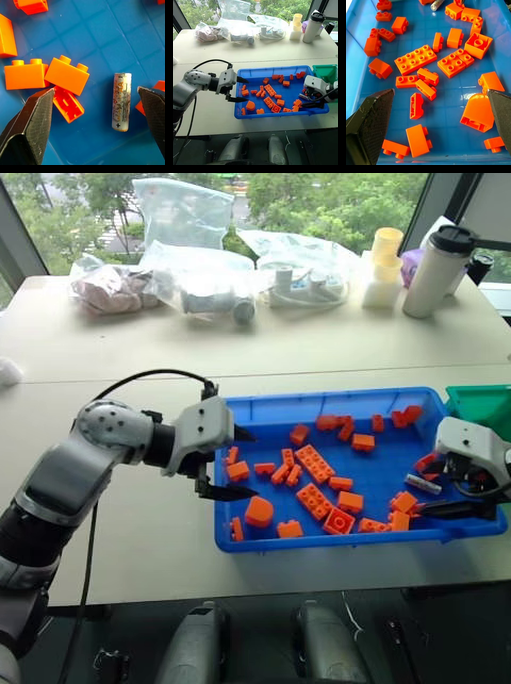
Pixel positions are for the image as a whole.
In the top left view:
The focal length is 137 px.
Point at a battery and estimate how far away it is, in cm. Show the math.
Pixel: (121, 101)
Endpoints: (120, 131), (122, 72)
Apparent size = sqrt((122 - 120)**2 + (131 - 72)**2) = 59 px
True size ~ 4.7 cm
Distance from the camera = focal length * true size / apparent size = 137 * 4.7 / 59 = 10.9 cm
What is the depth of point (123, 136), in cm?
12.3
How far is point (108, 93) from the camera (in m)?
0.120
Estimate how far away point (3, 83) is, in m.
0.109
